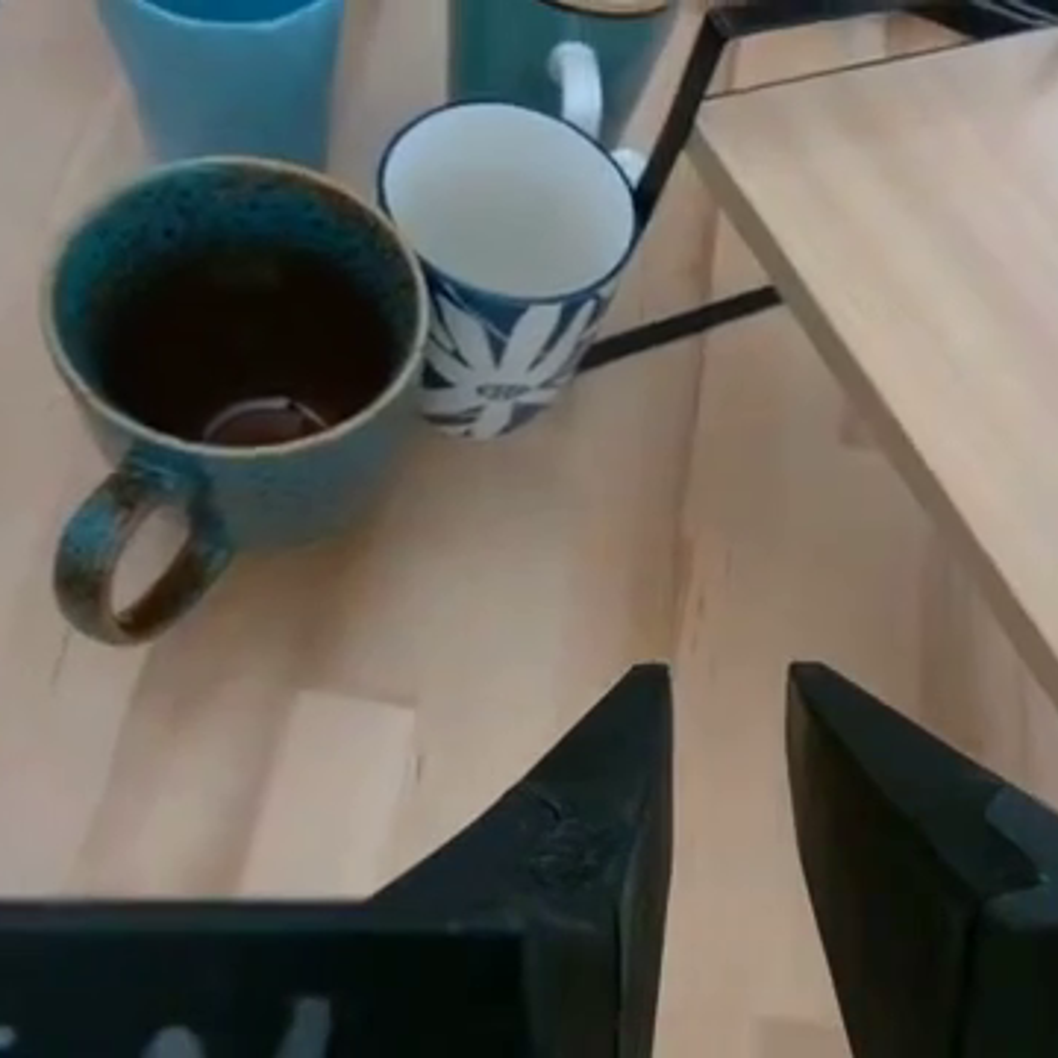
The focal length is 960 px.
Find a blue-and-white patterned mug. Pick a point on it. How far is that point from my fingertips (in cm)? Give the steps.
Where the fingertips would meet: pixel (742, 698), depth ≈ 10.9 cm
Blue-and-white patterned mug: pixel (509, 195), depth ≈ 32.1 cm
Forward = object depth - fingertip depth = 32.1 - 10.9 = 21.2 cm
Right of the fingertips ≈ -5.8 cm
Down from the fingertips ≈ -13.3 cm
Distance = sqrt(forward^2 + right^2 + down^2) = sqrt(21.2^2 + (-5.8)^2 + (-13.3)^2) = 25.7 cm
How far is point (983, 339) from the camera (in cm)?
29.4
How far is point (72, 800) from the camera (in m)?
0.299
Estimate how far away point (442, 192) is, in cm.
31.3
